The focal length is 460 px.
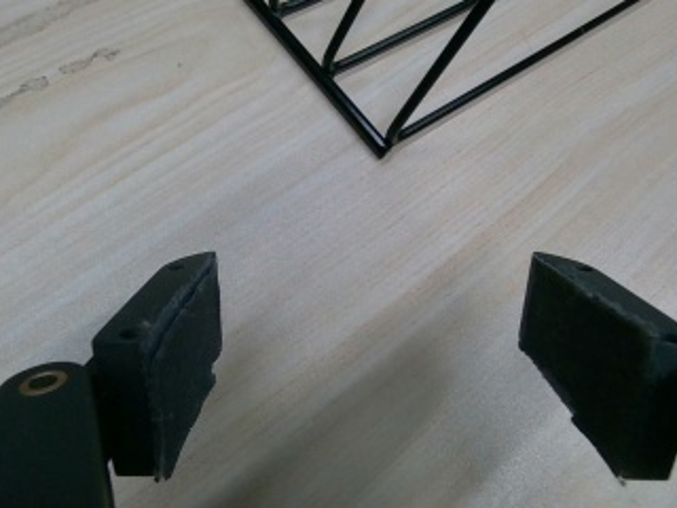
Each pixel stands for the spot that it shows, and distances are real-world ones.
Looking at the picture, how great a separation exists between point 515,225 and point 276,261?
0.075 metres

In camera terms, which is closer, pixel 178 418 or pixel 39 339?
pixel 178 418

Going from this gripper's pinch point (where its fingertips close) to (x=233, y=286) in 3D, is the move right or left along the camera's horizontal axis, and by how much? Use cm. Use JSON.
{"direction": "left", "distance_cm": 3.7}

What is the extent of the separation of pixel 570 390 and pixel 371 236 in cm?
7.0

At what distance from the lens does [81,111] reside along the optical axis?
141 mm

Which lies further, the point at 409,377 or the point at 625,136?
the point at 625,136

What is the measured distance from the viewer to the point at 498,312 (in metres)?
0.133

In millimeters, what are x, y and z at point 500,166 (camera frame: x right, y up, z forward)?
(53, 29, 151)

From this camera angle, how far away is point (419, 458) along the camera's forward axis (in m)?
0.117

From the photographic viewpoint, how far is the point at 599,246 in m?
0.144

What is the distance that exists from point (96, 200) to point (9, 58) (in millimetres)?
61

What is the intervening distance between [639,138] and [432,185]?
8.0 cm

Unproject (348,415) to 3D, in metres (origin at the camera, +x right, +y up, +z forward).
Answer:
(0.002, -0.042, 0.118)

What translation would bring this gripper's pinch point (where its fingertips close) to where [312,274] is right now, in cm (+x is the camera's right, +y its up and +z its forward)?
(-1.6, 0.2, 1.7)

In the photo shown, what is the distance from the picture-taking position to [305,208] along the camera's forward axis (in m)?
0.138

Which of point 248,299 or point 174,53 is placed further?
point 174,53

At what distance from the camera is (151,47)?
0.152 metres

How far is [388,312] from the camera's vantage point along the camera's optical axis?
0.129m

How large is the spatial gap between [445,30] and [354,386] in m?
0.132

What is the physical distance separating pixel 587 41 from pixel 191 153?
6.05 inches

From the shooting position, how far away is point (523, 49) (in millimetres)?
171

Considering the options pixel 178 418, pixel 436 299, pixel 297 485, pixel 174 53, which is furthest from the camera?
pixel 174 53

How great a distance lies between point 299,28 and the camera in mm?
162

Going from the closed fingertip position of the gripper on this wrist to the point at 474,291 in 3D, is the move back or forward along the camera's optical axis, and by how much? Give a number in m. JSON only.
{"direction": "forward", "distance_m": 0.021}

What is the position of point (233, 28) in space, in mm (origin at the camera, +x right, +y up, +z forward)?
(-36, 78, 159)

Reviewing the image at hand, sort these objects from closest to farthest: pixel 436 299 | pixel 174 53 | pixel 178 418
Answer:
1. pixel 178 418
2. pixel 436 299
3. pixel 174 53

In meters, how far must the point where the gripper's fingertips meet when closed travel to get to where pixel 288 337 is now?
0.028
